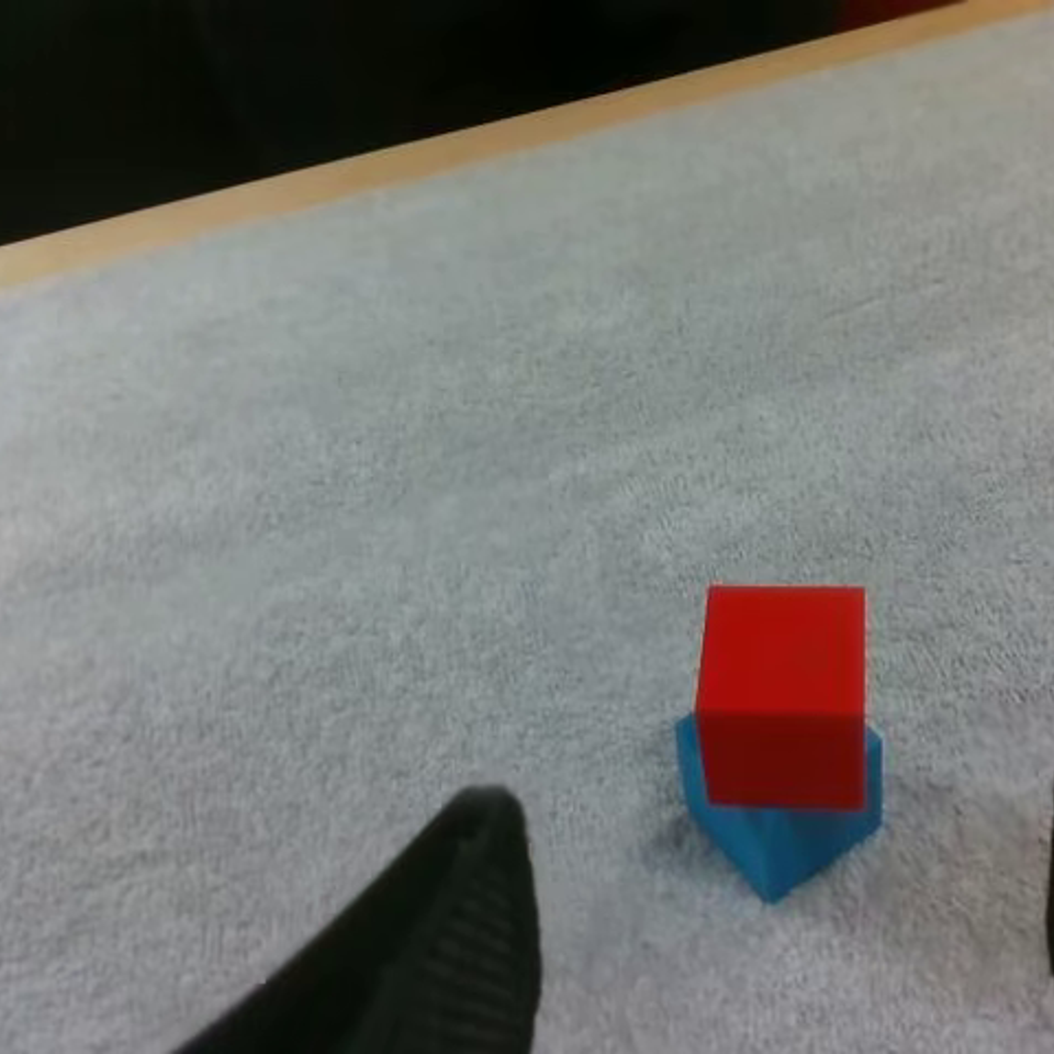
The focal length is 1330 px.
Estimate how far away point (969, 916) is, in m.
0.217
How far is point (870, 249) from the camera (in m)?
0.391
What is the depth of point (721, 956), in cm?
21.6
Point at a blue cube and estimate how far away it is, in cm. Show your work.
Pixel: (778, 846)
Edges: (688, 806), (879, 820)
Apparent size = sqrt((879 - 688)^2 + (820 - 806)^2) = 192 px
Physical size: about 3.3 cm
Depth = focal length * physical size / apparent size = 1330 * 3.3 / 192 = 22.9 cm
